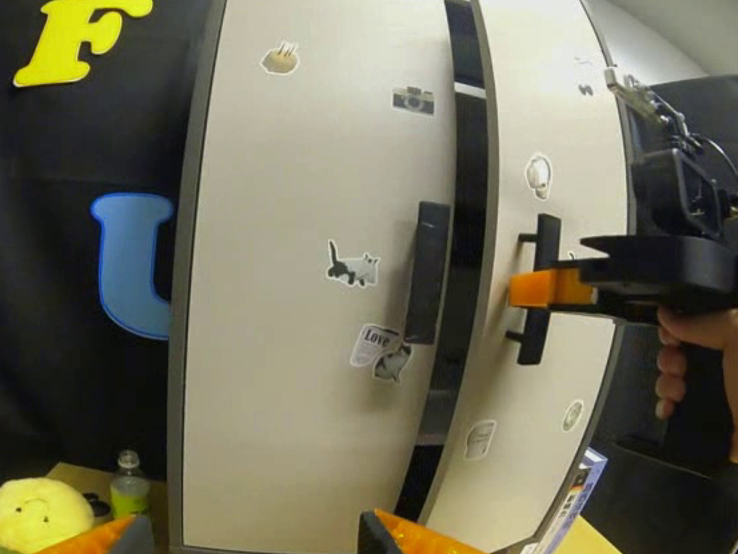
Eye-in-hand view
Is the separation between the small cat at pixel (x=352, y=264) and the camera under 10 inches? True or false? False.
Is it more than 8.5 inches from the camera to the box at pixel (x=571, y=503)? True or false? True.
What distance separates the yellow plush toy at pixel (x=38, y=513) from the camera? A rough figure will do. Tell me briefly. The yellow plush toy at pixel (x=38, y=513) is at a depth of 15 inches.
